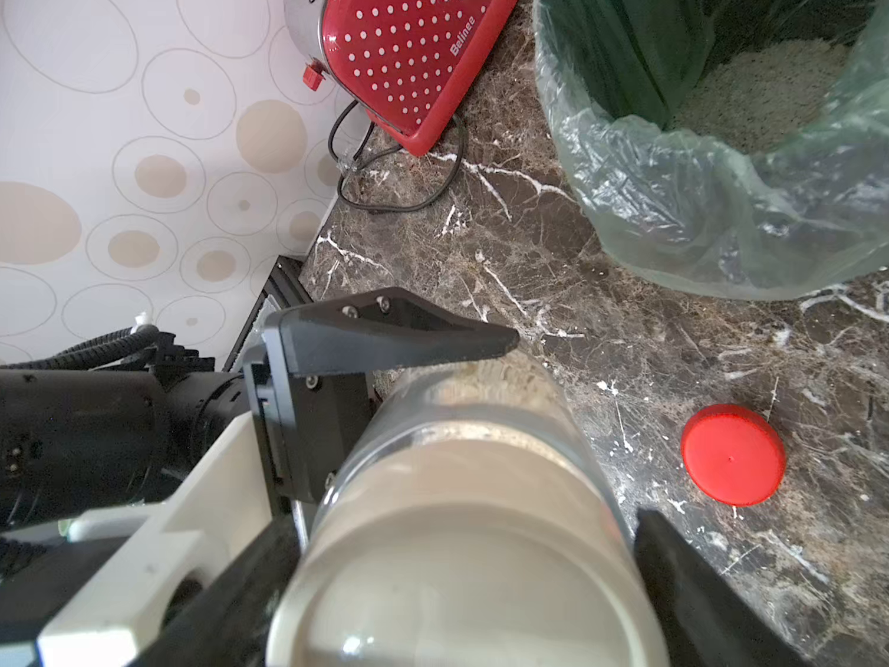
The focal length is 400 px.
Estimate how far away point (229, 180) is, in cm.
60.3
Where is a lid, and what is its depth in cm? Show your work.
Location: (733, 452)
Edges: (700, 487), (766, 421)
Size in the image = √((766 - 700)² + (487 - 421)²) = 93 px
Actual size ≈ 6.8 cm
Distance from the camera = focal length · actual size / size in the image = 400 · 6.8 / 93 = 29.2 cm
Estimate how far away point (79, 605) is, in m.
0.086
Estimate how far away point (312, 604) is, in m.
0.069
